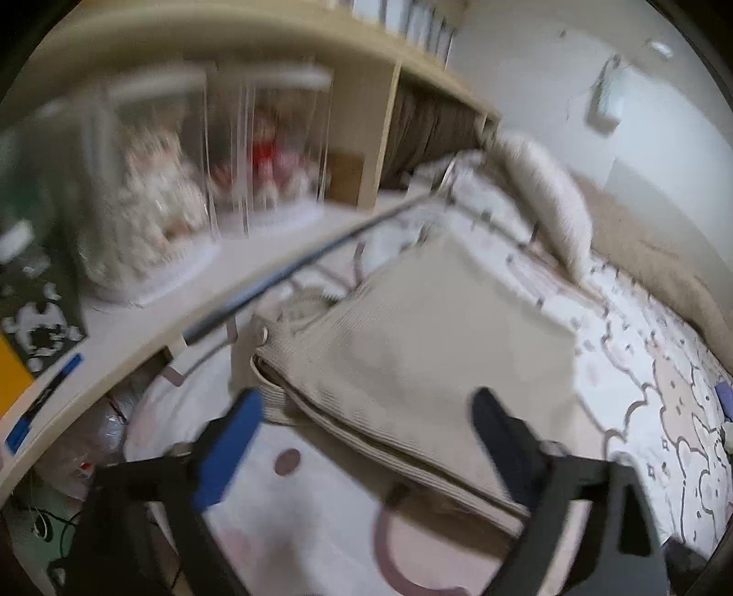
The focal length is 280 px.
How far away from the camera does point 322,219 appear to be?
37.4cm

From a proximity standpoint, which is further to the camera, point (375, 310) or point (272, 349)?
point (375, 310)

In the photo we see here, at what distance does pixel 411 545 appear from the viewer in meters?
0.13

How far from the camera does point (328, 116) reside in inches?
12.85

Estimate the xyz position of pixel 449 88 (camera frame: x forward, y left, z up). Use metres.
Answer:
(0.453, -0.190, 0.498)

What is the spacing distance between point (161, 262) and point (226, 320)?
0.315 ft

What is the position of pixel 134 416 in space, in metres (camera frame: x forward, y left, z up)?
(0.163, 0.191, -0.087)

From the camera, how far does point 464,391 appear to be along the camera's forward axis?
0.672 feet

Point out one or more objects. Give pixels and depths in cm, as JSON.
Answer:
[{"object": "folded beige ribbed-fabric garment", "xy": [426, 330], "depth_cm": 24.4}, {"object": "cream pillow", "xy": [550, 206], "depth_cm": 49.5}]

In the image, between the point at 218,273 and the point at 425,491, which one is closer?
the point at 425,491

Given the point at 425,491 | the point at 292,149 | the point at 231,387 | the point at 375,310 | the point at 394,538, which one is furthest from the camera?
the point at 292,149

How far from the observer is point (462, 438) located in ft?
0.54

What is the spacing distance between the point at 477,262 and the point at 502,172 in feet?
1.27

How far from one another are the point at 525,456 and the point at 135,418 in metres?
0.26

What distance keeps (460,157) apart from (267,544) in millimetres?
795

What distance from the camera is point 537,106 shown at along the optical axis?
802 millimetres

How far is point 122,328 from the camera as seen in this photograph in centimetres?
18.7

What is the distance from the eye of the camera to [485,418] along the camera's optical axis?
0.297ft
